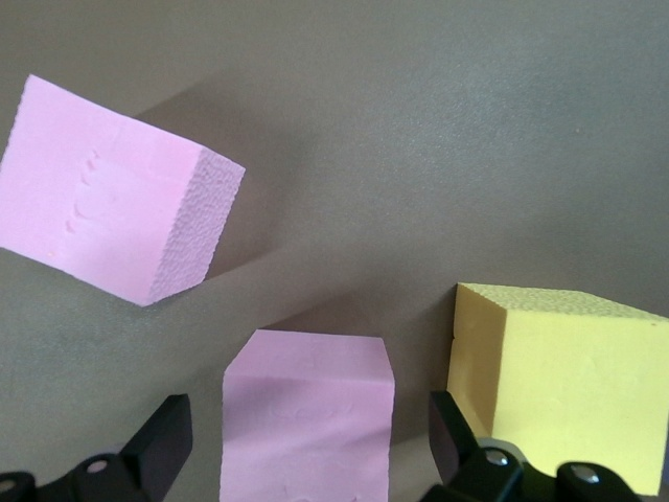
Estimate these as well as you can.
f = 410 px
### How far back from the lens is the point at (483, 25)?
Approx. 18.7 cm

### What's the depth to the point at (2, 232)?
Approx. 13.8 cm

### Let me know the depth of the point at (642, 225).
Approx. 19.2 cm

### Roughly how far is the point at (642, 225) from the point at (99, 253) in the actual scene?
Approx. 23.5 cm

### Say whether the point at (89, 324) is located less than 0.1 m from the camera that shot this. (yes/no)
No

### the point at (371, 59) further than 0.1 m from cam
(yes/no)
Yes

